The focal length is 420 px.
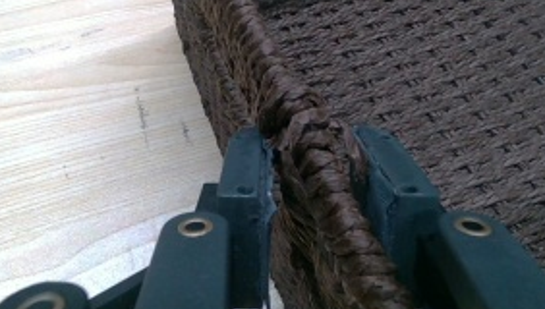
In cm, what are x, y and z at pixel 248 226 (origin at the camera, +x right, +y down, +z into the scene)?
(-0.4, 1.3, 7.5)

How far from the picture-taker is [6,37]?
257mm

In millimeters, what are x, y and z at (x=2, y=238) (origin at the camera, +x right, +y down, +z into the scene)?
(-126, 39, 194)

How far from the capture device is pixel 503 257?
63 mm

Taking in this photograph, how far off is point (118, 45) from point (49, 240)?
0.407 ft

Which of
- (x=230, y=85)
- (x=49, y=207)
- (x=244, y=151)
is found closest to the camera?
(x=244, y=151)

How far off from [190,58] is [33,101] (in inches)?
3.62

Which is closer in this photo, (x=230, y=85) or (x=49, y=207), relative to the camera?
(x=230, y=85)

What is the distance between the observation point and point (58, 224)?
0.651 feet

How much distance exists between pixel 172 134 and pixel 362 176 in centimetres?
15.6

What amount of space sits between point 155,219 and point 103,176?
3.7 centimetres

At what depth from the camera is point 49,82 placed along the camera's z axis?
24.0 centimetres

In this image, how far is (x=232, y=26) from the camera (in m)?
0.109

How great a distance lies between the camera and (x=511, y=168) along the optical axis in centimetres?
19.8

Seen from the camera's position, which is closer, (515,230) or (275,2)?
(515,230)

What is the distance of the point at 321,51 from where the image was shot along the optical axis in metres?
0.232

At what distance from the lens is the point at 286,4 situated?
0.250 m

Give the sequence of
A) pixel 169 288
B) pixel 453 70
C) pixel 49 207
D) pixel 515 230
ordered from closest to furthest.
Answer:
pixel 169 288 < pixel 515 230 < pixel 49 207 < pixel 453 70

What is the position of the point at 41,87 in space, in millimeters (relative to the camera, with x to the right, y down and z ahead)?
(-133, -39, 238)

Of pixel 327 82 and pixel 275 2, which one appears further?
pixel 275 2

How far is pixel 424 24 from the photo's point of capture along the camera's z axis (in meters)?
0.245

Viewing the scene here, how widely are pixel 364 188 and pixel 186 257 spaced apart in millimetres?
40

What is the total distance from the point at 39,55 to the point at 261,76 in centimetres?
21.4
